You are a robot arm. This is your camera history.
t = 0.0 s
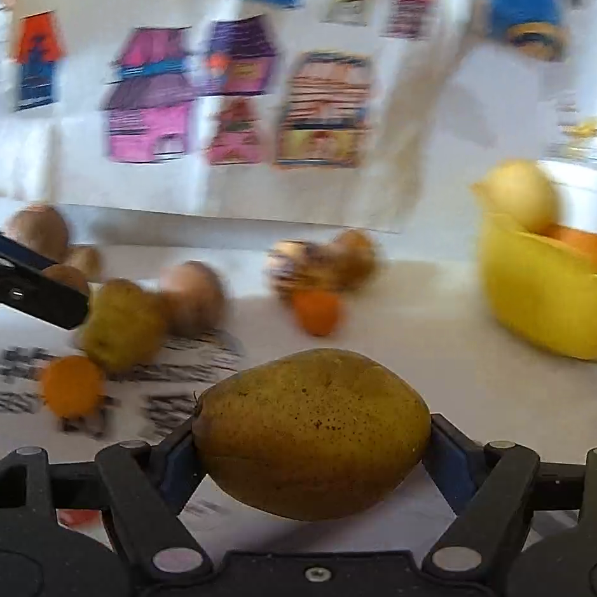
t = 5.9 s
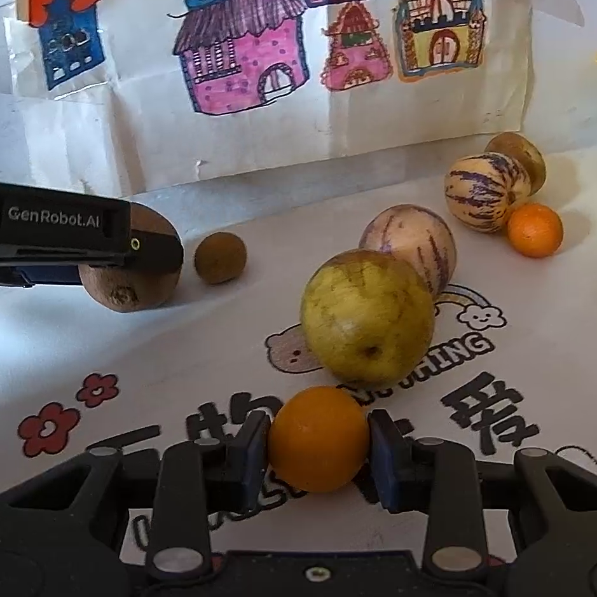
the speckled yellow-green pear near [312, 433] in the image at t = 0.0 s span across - 60 mm
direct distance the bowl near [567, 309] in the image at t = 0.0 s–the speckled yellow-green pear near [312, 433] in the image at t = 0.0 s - 281 mm
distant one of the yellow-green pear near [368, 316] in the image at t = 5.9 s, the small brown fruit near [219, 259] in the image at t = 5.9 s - the small brown fruit
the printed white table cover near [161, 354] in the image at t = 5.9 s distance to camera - 215 mm
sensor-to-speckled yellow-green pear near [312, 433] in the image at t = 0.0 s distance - 108 mm
